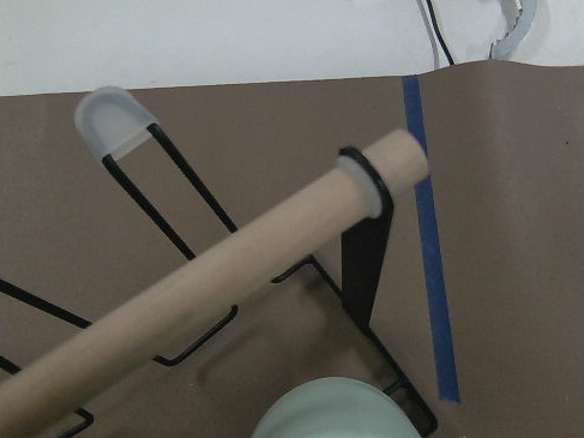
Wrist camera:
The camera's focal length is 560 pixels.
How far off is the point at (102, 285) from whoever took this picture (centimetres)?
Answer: Roughly 31.3 centimeters.
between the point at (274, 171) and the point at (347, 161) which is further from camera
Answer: The point at (274, 171).
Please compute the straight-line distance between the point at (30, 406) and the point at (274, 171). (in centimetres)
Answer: Roughly 22.4 centimeters.
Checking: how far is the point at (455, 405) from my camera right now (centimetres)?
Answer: Roughly 27.9 centimeters.
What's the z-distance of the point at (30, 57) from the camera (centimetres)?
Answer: Roughly 51.0 centimeters.
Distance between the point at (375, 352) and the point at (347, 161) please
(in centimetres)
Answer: Roughly 17.4 centimeters.
